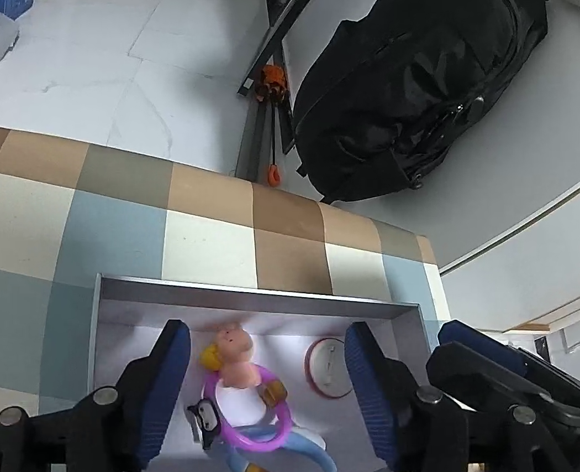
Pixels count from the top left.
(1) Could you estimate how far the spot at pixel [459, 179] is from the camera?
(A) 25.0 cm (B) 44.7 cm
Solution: B
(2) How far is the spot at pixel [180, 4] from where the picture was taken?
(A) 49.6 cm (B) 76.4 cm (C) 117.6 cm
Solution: C
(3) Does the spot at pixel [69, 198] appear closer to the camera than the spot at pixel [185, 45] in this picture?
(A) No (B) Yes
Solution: B
